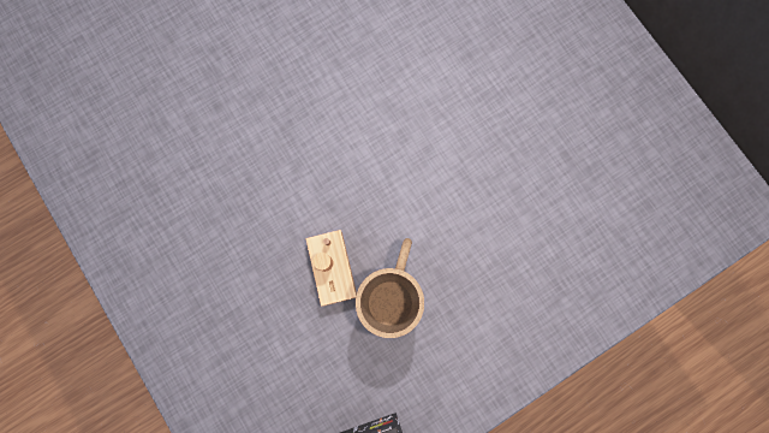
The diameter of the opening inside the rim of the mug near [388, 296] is 6 centimeters.
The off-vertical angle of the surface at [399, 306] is 90°.
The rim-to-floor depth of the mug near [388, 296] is 9 centimeters.
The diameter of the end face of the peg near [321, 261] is 2 centimeters.
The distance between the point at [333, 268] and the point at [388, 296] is 7 centimeters.
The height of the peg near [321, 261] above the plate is 3 centimeters.
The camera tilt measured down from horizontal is 81°.
